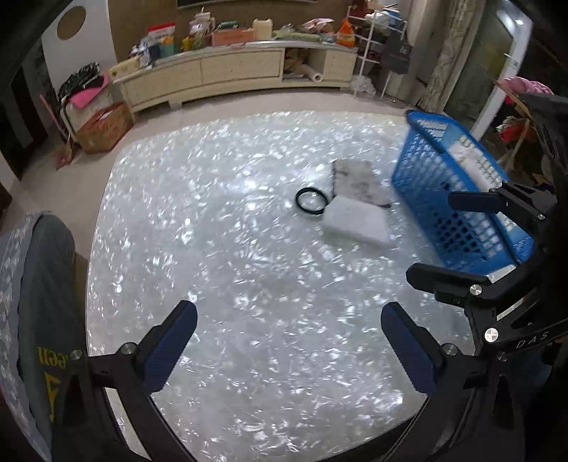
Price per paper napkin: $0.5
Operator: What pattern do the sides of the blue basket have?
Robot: rows of holes
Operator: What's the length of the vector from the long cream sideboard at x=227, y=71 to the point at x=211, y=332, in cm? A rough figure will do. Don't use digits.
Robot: One hundred fifty-two centimetres
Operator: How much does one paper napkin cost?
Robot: $0.5
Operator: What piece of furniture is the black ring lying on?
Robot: table
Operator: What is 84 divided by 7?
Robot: 12
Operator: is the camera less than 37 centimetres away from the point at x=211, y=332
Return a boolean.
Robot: True
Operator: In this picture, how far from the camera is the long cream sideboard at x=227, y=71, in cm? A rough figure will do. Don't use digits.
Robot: One hundred nine centimetres
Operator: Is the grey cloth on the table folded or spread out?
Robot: folded
